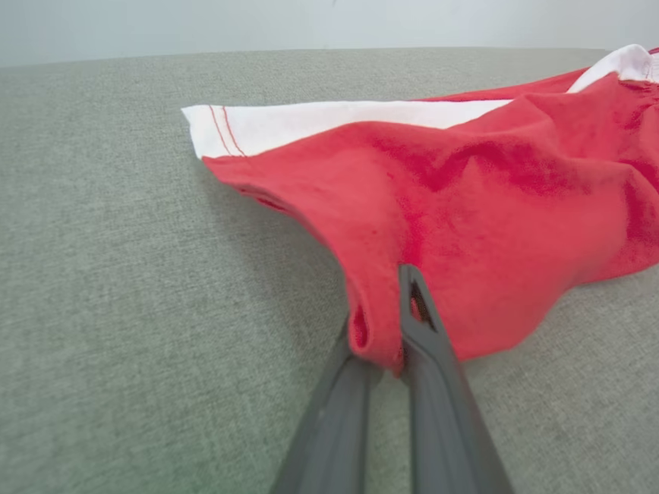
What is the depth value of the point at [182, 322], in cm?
12.1 centimeters
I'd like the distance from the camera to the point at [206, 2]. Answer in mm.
391 millimeters
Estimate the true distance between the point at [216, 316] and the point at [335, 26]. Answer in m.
0.443 meters
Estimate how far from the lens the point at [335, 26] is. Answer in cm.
45.2 centimeters
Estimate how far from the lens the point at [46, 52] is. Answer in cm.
37.4 centimeters
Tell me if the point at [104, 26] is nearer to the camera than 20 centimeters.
Nope
